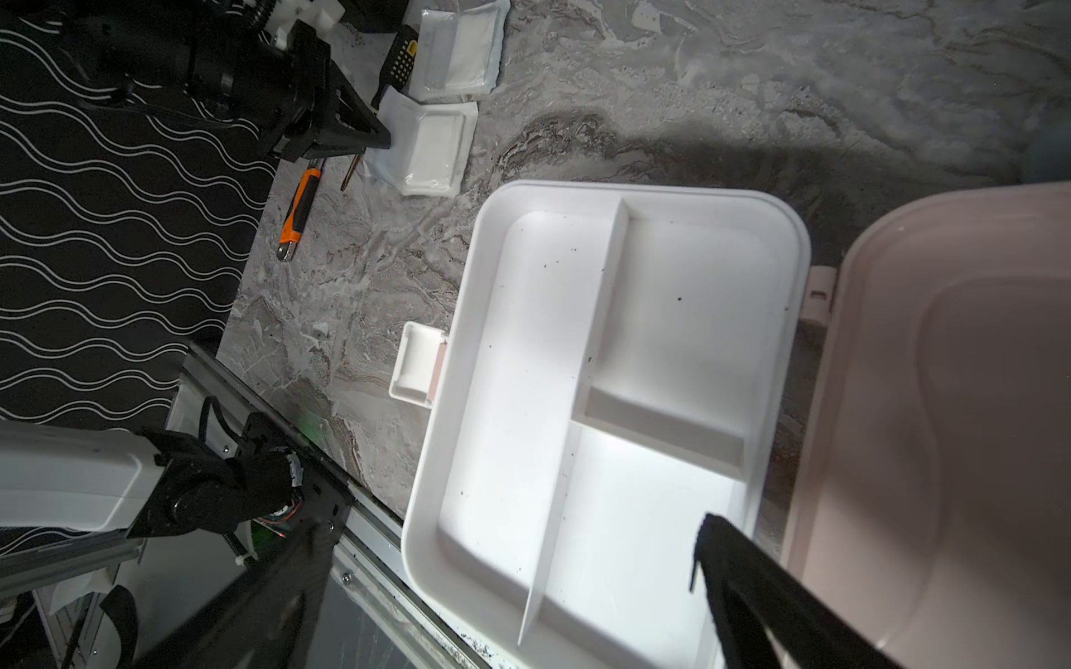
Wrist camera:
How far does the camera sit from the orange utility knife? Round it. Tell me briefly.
Close to 49 centimetres.
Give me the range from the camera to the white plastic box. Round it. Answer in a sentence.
Its depth is about 19 centimetres.
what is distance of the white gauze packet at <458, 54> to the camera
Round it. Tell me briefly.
Roughly 41 centimetres.
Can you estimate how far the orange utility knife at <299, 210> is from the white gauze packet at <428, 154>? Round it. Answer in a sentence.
The distance is about 20 centimetres.
